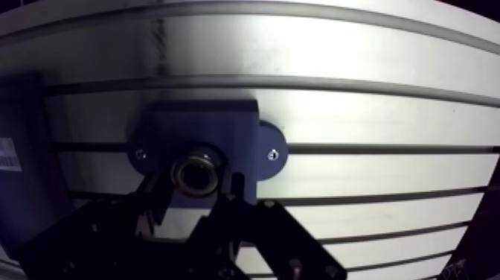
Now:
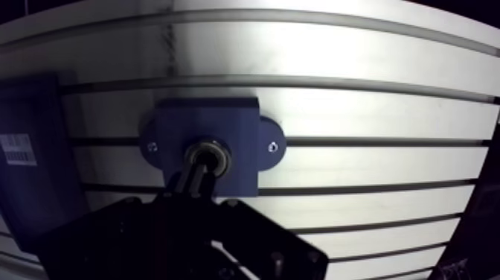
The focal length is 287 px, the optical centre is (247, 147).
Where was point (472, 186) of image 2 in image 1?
[481, 194]
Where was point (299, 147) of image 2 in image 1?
[302, 155]
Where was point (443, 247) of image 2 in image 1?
[449, 256]
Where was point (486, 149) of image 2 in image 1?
[496, 156]
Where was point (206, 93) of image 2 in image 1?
[200, 95]
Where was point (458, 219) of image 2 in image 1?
[465, 227]
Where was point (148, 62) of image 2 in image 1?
[136, 61]
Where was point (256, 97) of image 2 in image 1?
[255, 100]
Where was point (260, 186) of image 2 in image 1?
[258, 197]
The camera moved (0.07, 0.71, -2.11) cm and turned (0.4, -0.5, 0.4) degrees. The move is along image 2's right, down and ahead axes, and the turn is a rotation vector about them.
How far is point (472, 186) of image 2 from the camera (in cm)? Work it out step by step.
In image 1: (481, 194)
Lens distortion: too large to triangulate
Estimated depth ~ 25.9 cm
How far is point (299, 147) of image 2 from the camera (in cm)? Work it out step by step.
In image 1: (302, 155)
Lens distortion: small
Without the rotation = (302, 155) rotated by (-0.4, 0.5, -0.4) degrees = (305, 157)
Disparity in y = 157 - 147 = 10 px
Pixels from centre = 157 - 147 = 10 px
Depth = (focal length * move down - pixels from centre * move ahead) / disparity = (287 * 0.71 - 10 * (-2.11)) / 10 = (203.77 - (-21.1)) / 10 = 224.87 / 10 = 22.5 cm
